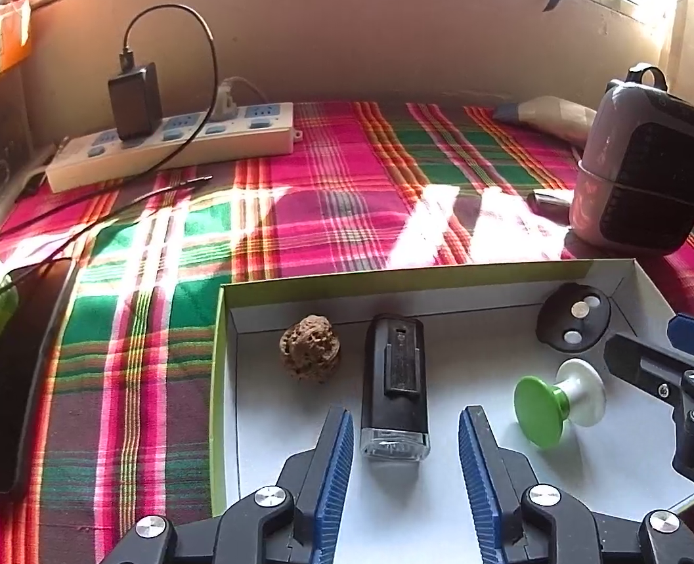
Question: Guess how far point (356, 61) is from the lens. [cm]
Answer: 45.0 cm

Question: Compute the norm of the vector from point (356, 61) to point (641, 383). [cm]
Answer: 46.8 cm

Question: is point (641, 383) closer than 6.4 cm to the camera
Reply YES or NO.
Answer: NO

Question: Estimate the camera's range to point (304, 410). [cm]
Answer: 17.3 cm

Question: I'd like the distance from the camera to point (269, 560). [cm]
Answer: 6.4 cm

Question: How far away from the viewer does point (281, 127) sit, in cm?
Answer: 33.5 cm

